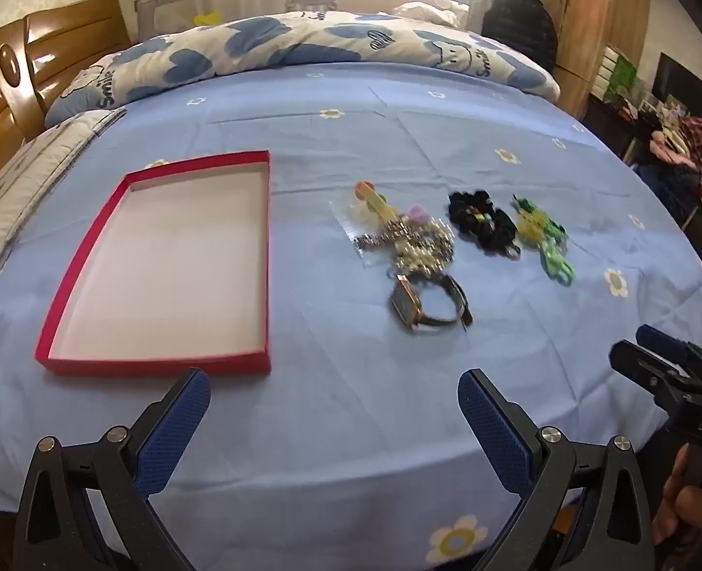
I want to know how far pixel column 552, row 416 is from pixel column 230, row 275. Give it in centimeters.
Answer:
Straight line: 28.6 centimeters.
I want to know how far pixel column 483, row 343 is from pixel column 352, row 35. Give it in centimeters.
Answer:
Straight line: 93.7 centimeters.
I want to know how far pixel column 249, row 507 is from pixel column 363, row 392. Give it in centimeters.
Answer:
Straight line: 10.4 centimeters.
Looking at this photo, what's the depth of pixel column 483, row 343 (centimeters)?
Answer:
I'd say 21.3 centimeters.
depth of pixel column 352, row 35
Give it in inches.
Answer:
I'd estimate 26.7 inches.
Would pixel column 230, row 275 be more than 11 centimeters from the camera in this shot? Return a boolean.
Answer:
true
